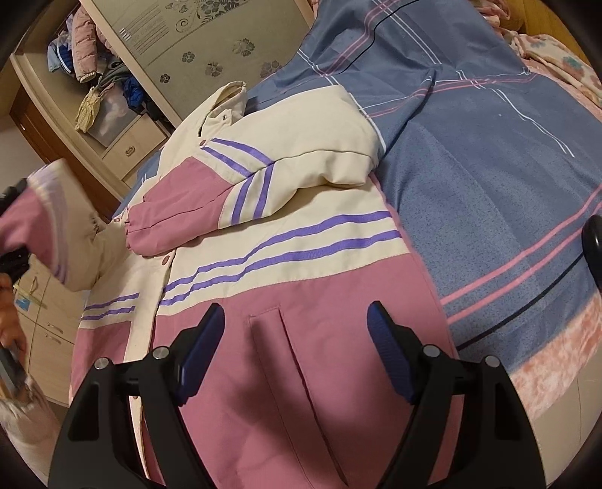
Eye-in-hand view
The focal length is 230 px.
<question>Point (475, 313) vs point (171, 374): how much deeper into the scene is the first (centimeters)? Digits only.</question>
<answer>5.5</answer>
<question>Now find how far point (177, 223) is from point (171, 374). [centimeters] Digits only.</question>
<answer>21.8</answer>
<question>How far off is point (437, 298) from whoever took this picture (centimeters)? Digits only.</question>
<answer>12.2</answer>
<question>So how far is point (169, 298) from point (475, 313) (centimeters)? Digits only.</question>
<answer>27.0</answer>
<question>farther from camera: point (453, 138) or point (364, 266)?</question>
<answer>point (453, 138)</answer>
